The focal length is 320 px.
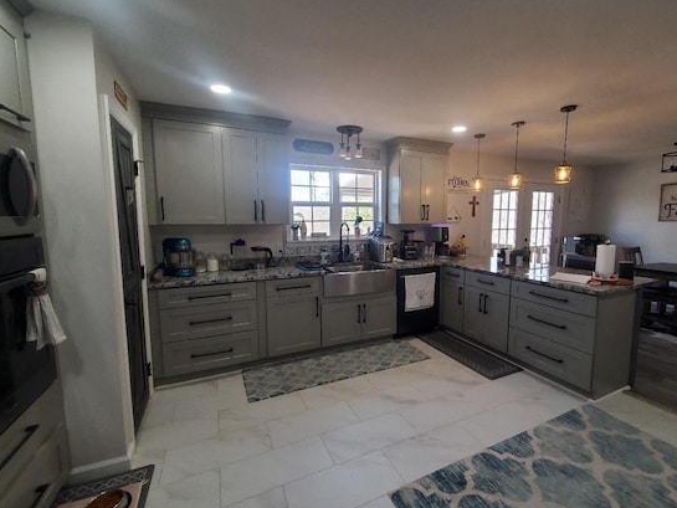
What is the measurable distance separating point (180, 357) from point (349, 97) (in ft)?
8.38

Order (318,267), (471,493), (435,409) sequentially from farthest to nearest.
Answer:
1. (318,267)
2. (435,409)
3. (471,493)

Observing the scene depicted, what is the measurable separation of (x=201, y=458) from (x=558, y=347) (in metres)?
2.69

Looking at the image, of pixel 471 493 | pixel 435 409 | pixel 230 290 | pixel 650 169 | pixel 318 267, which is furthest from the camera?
pixel 650 169

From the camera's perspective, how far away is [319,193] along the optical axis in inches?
155

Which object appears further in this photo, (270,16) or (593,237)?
(593,237)

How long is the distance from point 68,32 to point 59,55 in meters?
0.13

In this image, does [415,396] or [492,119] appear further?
[492,119]

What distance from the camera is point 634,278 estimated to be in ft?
8.18

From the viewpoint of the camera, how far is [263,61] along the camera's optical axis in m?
2.07

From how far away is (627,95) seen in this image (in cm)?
240

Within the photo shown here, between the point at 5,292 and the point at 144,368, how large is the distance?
1359mm

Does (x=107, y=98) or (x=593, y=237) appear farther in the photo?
(x=593, y=237)

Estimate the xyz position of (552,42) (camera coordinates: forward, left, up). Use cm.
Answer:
(171, -120, 118)

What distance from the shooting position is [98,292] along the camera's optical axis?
179 cm

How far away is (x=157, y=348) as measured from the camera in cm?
272

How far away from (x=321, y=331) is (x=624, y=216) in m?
5.92

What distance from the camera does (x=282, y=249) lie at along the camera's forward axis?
12.2 feet

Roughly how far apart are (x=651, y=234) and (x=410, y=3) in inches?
244

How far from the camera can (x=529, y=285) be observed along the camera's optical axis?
2.72 m

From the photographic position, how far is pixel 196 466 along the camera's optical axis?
6.26ft

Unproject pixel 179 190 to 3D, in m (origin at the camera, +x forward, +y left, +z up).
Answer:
(3.03, 1.43, 0.58)

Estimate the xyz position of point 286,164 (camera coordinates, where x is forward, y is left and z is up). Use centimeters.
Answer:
(335, 52, 92)
